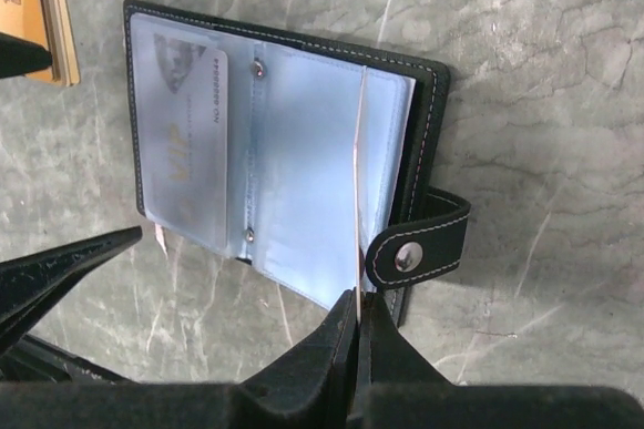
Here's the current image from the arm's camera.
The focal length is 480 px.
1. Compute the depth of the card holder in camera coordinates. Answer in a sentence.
That's 18.6 cm.
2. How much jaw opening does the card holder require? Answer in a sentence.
It's about 9.9 cm across.
